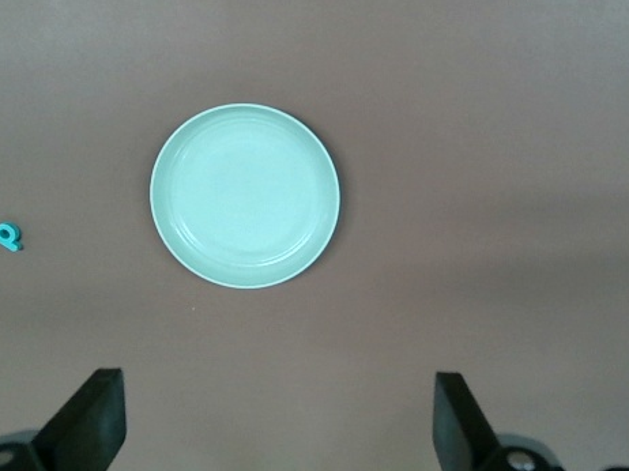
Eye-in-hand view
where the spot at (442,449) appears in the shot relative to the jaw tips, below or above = below
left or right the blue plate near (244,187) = left
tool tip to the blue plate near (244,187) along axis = 16.3 inches
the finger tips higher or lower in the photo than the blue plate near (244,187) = lower
